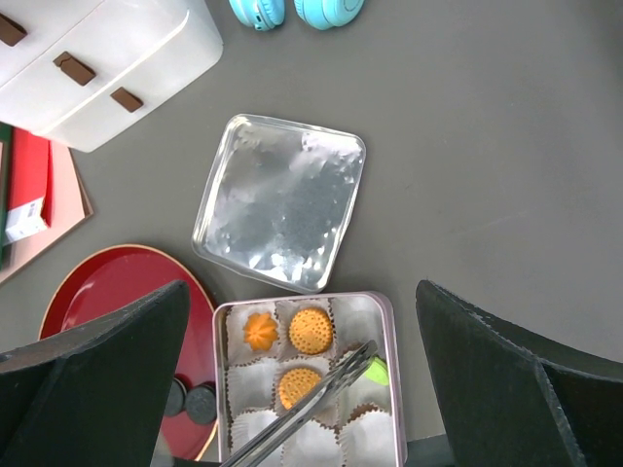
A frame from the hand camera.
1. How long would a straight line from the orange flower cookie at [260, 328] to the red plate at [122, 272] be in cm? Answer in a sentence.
A string stretched from the orange flower cookie at [260, 328] to the red plate at [122, 272] would measure 22.7 centimeters.
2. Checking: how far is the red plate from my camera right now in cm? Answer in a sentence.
Relative to the camera, the red plate sits at a depth of 51.8 centimeters.
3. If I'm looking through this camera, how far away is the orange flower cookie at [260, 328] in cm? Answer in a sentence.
From the viewpoint of this photo, the orange flower cookie at [260, 328] is 42.7 centimeters away.
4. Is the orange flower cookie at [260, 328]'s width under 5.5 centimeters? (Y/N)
Y
